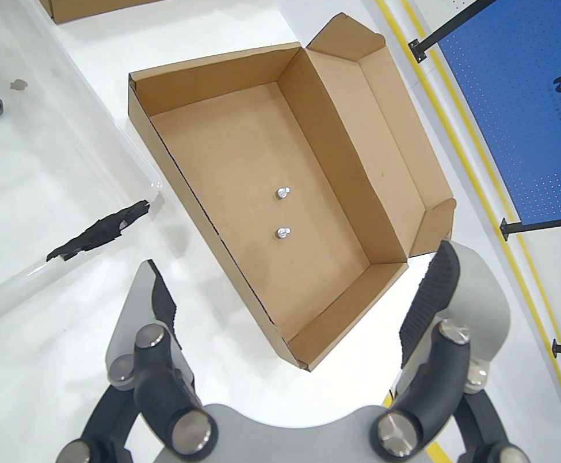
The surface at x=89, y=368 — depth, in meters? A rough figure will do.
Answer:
Close to 0.26 m.
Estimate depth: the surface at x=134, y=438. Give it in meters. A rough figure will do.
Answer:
Estimated at 0.27 m.
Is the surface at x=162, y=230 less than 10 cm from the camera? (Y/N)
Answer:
N
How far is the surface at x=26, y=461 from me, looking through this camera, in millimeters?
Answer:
Depth: 227 mm.
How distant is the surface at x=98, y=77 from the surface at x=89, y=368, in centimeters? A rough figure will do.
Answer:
It comes to 29 cm.
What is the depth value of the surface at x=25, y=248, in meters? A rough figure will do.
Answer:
Around 0.25 m.
